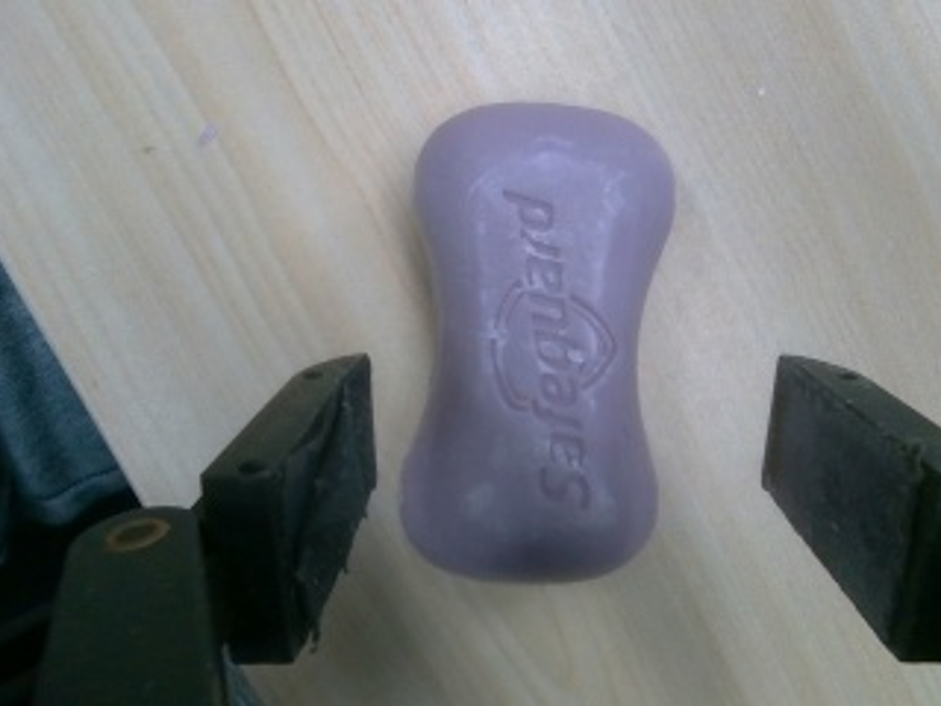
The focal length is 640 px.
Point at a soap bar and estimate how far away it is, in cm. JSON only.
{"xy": [542, 177], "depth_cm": 11.8}
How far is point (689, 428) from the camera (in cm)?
15.3
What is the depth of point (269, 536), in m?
0.066
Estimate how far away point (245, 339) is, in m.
0.143
